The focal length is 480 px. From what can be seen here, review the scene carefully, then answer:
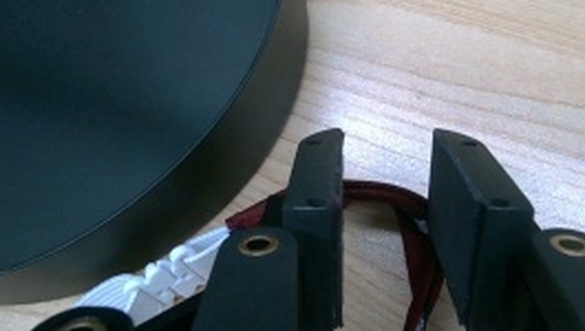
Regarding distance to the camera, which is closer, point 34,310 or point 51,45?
point 34,310

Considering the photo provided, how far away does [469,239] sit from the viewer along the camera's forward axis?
7.3 cm

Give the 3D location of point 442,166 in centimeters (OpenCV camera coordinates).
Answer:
(2.9, 0.0, 8.9)

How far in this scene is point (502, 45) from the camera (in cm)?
13.2

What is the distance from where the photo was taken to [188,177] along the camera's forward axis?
0.107 metres

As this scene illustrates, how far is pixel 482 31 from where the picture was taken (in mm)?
135

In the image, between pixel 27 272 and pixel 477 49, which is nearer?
pixel 27 272

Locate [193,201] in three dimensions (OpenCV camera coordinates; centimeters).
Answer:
(-2.2, 0.8, 11.4)

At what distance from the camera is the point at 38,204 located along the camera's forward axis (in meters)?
0.140

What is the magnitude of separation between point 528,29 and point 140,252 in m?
0.121

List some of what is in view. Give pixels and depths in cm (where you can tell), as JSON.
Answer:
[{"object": "red strap", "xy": [383, 190], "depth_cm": 12.0}, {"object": "tray wall", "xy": [215, 164], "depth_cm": 11.1}, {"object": "white plastic clip", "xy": [160, 276]}]

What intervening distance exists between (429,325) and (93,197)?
0.308 feet

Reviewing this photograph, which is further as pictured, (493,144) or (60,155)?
(60,155)

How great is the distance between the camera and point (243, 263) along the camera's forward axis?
67 mm

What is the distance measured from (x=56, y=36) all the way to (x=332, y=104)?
0.093 metres

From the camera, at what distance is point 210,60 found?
0.147 meters

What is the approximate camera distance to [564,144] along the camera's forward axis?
118mm

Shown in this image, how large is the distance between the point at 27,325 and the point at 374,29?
12.2 centimetres
